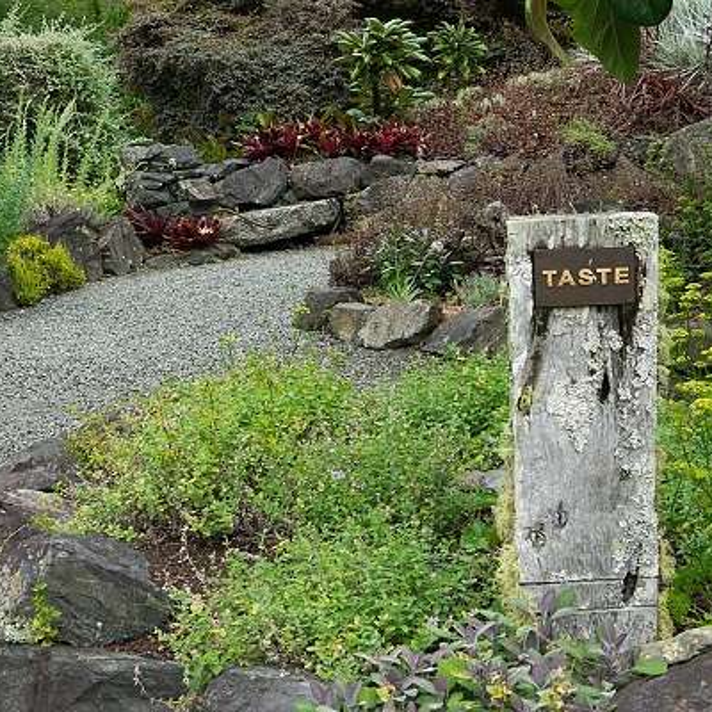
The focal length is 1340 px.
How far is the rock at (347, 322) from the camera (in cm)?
747.3
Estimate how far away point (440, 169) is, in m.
10.945
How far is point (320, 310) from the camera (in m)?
7.676
